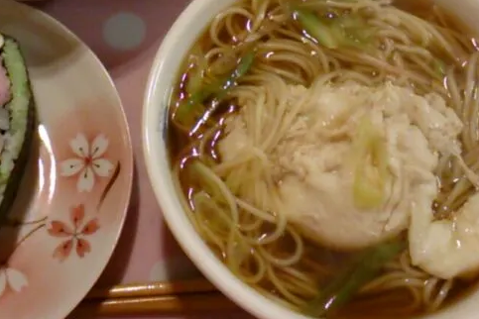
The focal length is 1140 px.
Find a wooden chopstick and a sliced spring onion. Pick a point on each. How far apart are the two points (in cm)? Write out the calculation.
Wooden chopstick: pixel (156, 298), depth ≈ 46.3 cm
Sliced spring onion: pixel (353, 278), depth ≈ 43.1 cm
Difference in the image plane ≈ 7.6 cm
Depth difference = 46.3 - 43.1 = 3.2 cm
Distance = √(difference in the image plane² + depth difference²) = √(7.6² + 3.2²) = 8.2 cm
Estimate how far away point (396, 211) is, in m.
0.424
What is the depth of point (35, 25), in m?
0.502
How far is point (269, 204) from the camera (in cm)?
43.7
